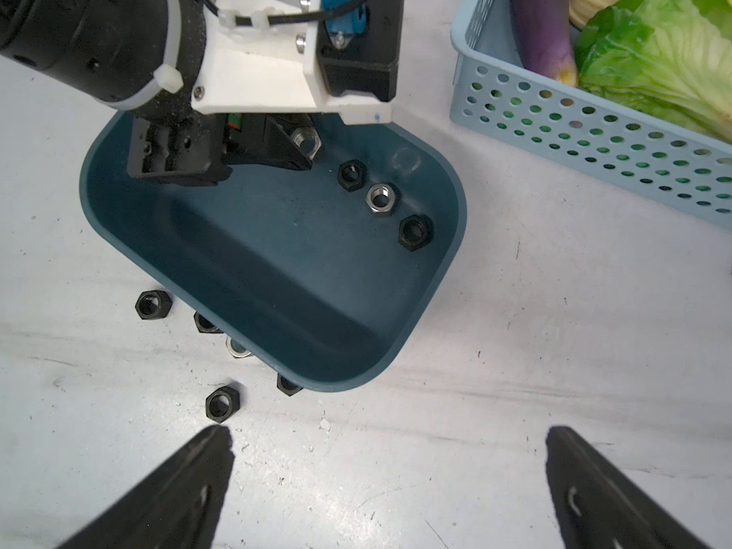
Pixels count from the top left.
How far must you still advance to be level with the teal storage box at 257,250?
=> around 18.2 centimeters
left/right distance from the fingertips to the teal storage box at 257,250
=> 11.2 centimeters left
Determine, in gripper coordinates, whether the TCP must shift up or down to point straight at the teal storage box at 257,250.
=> down
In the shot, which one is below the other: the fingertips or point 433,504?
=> point 433,504
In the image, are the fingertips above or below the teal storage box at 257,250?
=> below
